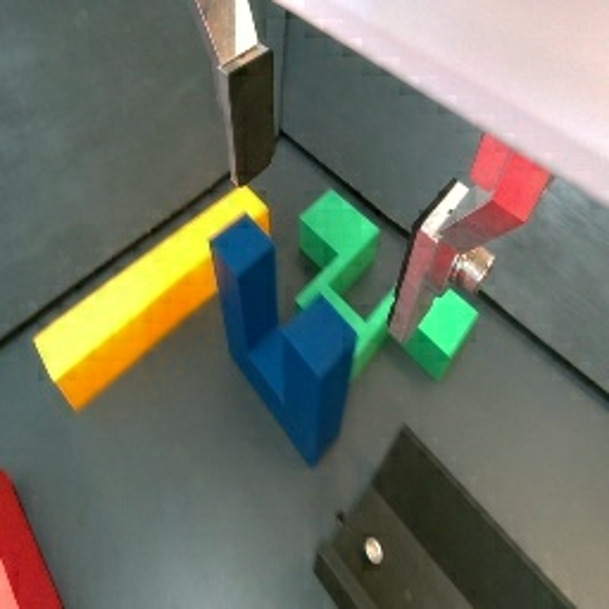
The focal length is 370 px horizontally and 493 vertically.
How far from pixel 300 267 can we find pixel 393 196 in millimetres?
110

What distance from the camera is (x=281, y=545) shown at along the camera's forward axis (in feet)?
0.80

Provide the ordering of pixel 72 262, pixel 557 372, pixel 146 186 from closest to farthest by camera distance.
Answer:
pixel 557 372 < pixel 72 262 < pixel 146 186

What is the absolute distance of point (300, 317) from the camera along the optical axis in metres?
0.21

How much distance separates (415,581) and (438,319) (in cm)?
14.2

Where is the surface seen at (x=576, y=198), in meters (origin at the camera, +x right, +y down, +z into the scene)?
(0.227, -0.066, 0.299)

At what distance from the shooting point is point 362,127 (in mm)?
383

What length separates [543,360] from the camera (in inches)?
12.29

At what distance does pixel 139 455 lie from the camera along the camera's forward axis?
27.0cm

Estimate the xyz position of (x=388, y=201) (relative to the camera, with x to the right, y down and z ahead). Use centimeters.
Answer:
(9.3, -8.1, 37.9)

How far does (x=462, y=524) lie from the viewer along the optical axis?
0.22 metres

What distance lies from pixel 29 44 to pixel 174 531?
1.050 ft

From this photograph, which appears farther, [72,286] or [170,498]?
[72,286]

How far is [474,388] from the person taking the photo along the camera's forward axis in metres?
0.30

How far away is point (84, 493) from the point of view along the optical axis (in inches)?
10.09

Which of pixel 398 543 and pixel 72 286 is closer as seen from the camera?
pixel 398 543

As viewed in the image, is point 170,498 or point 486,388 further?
point 486,388

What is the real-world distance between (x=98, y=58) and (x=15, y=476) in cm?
27.3

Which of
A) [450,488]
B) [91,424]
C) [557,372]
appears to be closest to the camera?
[450,488]

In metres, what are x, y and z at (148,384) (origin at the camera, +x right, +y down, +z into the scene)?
(-0.119, 0.046, 0.297)

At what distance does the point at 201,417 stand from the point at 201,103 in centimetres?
25.1

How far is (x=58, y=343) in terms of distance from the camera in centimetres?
27.0

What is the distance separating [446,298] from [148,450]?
0.25 meters
